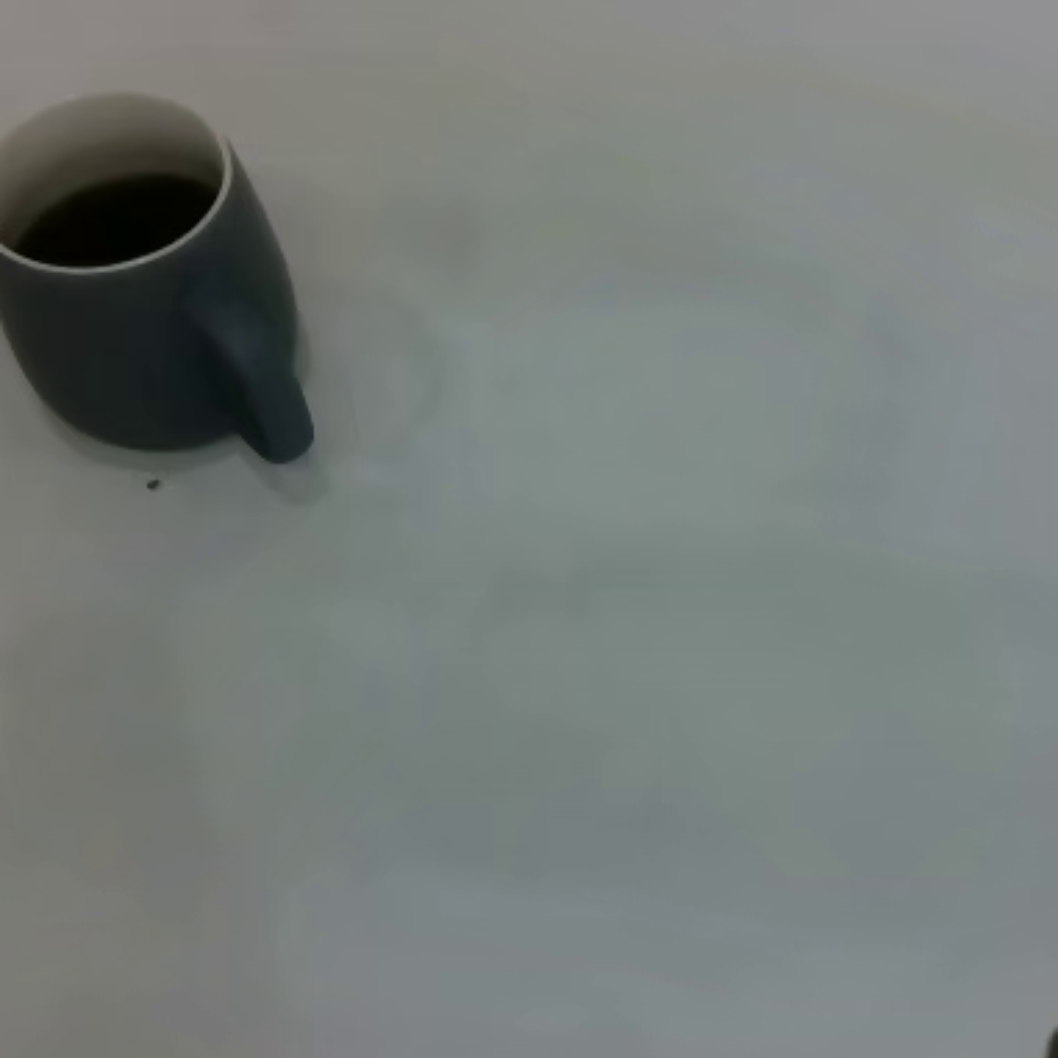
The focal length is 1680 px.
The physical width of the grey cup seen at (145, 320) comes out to 9 cm.
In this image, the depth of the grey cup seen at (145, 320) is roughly 54 cm.
